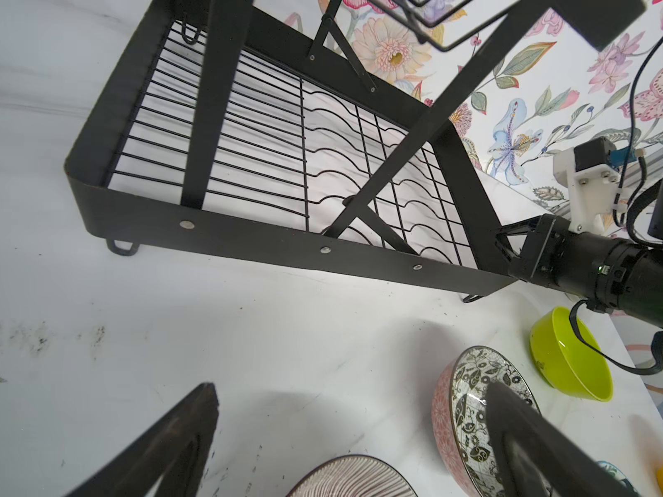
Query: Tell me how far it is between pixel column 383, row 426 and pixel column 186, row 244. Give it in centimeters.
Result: ~20.6 cm
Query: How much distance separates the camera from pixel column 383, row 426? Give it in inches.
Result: ~9.3 in
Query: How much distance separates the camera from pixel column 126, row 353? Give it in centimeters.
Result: ~18.7 cm
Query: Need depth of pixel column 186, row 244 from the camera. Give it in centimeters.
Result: ~20.1 cm
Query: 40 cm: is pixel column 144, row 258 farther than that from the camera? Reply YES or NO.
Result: NO
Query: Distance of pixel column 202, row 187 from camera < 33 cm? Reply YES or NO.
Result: YES
